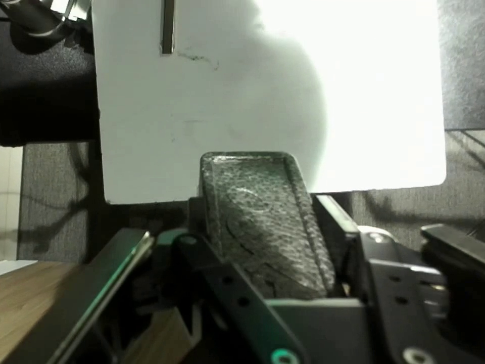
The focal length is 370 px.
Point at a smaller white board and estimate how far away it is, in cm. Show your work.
Location: (208, 110)
Edge pixels: (98, 102), (440, 90)
Apparent span = √((440 − 98)² + (102 − 90)²) = 342 px
True span ≈ 30.4 cm
Distance from the camera = focal length × true span ÷ apparent span = 370 × 30.4 ÷ 342 = 32.9 cm
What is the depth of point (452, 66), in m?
0.37
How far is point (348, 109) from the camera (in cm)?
32.5
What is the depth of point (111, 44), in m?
0.35
